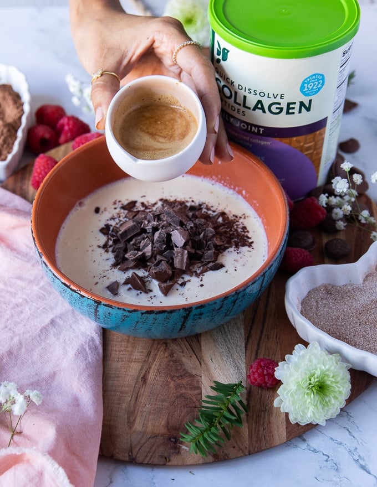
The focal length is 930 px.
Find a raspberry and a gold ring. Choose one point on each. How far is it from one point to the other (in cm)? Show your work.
Raspberry: pixel (306, 214), depth: about 64.8 cm
Gold ring: pixel (183, 46), depth: about 62.6 cm
Difference across the image: about 14.2 cm
Depth difference = 64.8 - 62.6 = 2.2 cm
Total distance = sqrt(difference across the image^2 + depth difference^2) = sqrt(14.2^2 + 2.2^2) = 14.4 cm
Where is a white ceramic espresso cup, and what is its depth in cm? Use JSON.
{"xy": [156, 164], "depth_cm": 56.6}
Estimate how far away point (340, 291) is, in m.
0.61
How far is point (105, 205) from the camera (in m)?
0.66
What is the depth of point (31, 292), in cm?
62.4
